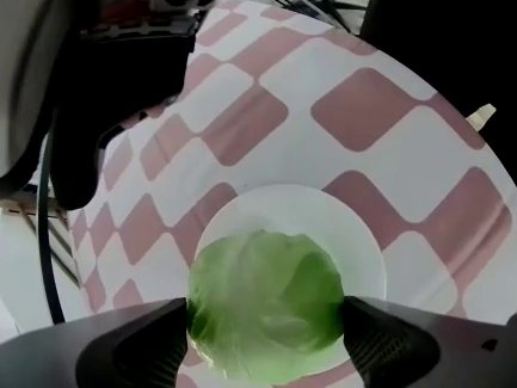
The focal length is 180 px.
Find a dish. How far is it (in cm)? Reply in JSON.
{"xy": [364, 239], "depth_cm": 12.4}
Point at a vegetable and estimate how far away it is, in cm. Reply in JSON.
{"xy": [265, 305], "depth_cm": 7.5}
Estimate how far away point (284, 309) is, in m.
0.08
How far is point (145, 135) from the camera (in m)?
0.22
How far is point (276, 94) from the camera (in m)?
0.16
